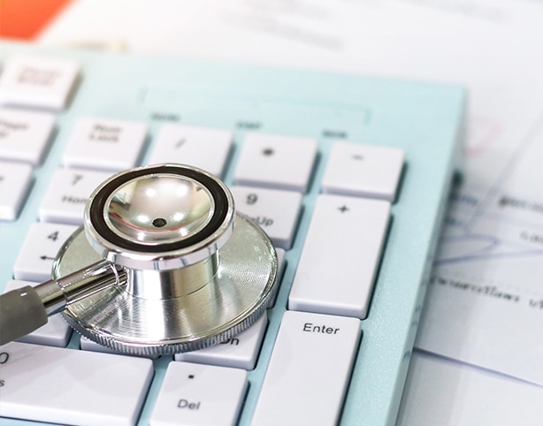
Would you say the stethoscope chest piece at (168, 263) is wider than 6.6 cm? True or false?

false

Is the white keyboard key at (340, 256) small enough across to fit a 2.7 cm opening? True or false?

true

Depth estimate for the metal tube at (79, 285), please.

27.1 cm

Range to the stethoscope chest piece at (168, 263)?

25.9 cm

